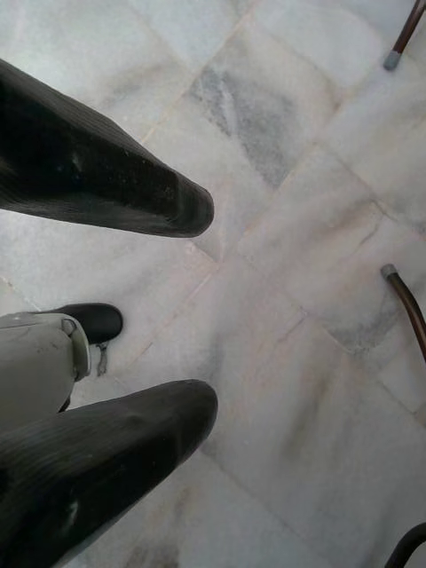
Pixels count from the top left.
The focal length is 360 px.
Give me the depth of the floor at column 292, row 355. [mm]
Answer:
687
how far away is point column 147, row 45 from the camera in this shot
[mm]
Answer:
666
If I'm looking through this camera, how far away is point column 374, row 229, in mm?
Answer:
720
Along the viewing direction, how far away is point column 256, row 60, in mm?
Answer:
694
